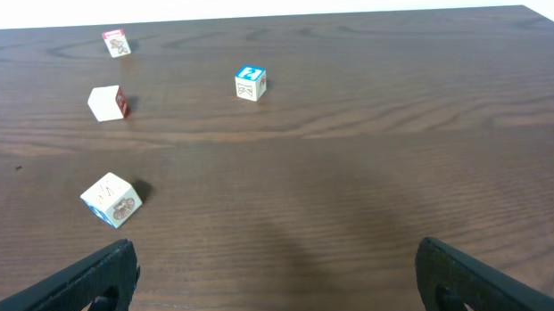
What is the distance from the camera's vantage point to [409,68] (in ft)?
1.380

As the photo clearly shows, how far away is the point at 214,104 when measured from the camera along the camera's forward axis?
36.6cm

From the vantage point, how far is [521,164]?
0.295 m

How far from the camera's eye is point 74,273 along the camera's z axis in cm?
7.3

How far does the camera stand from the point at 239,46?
47.1 centimetres

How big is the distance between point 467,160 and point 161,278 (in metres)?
0.309

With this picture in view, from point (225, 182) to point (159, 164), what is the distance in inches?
2.97

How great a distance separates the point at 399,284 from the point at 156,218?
0.206 metres

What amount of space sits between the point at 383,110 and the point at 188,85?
0.844 ft

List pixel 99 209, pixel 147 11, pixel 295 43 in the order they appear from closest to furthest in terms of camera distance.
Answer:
pixel 99 209, pixel 295 43, pixel 147 11

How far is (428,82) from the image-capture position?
1.302 feet

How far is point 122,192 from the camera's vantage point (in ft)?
0.781

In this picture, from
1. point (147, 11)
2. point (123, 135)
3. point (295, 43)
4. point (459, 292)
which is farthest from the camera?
point (147, 11)

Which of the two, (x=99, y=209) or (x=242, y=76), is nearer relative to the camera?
(x=99, y=209)

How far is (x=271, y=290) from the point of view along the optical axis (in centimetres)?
21.4

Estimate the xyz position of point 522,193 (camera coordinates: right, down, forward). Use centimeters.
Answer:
(22.8, 3.6, 27.0)

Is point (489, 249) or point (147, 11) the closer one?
point (489, 249)

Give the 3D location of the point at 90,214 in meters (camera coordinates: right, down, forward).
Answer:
(-0.169, 0.053, 0.257)

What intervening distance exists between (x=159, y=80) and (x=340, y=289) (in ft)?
1.154

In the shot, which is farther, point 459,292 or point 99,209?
point 99,209

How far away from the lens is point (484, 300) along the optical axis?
0.204ft

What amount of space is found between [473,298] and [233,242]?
7.70 inches

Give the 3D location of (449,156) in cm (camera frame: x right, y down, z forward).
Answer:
(18.0, 0.1, 30.3)
